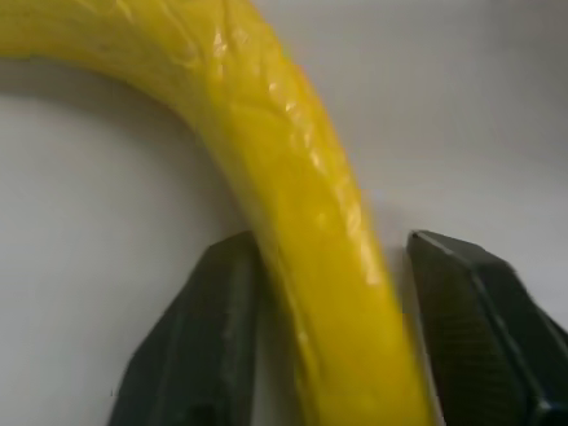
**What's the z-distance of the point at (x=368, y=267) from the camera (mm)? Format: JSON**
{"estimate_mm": 77}

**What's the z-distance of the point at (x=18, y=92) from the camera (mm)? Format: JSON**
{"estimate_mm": 107}

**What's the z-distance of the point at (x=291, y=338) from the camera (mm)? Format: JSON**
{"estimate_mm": 79}

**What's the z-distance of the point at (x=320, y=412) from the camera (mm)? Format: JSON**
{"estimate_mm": 75}

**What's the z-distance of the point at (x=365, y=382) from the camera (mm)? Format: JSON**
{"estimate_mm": 74}

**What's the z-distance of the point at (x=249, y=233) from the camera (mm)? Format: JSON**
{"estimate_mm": 90}

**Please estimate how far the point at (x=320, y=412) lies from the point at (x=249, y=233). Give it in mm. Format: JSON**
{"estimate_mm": 32}

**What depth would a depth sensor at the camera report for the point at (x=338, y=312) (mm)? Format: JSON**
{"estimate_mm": 76}

